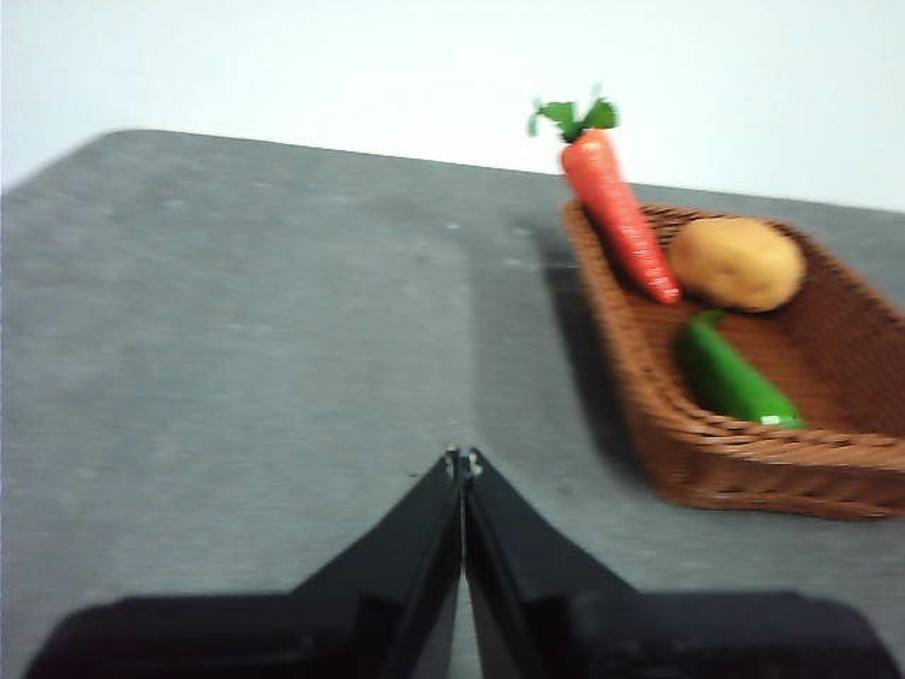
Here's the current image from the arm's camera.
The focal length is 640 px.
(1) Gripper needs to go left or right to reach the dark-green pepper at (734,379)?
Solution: Confirmed: right.
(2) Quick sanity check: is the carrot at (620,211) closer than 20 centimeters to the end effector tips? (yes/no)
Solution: No
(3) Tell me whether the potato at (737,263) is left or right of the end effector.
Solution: From what I can see, right.
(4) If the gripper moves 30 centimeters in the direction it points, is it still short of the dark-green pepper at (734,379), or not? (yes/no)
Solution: No
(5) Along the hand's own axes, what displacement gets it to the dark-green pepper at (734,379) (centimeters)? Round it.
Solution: The gripper should go 14 centimeters right, 7 centimeters down and 19 centimeters forward.
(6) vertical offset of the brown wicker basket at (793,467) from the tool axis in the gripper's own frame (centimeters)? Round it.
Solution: Move 7 centimeters down.
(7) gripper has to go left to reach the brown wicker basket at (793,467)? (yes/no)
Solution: No
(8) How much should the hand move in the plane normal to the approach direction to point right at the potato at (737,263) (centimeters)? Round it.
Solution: The in-plane displacement from the gripper axis to the potato at (737,263) amounts to 19 centimeters right and 3 centimeters down.
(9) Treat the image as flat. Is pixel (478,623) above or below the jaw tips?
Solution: Pixel (478,623) appears below the jaw tips in the image.
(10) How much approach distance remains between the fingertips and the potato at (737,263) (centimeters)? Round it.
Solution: I'd say 32 centimeters.
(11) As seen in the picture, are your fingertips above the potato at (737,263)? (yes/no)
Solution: No.
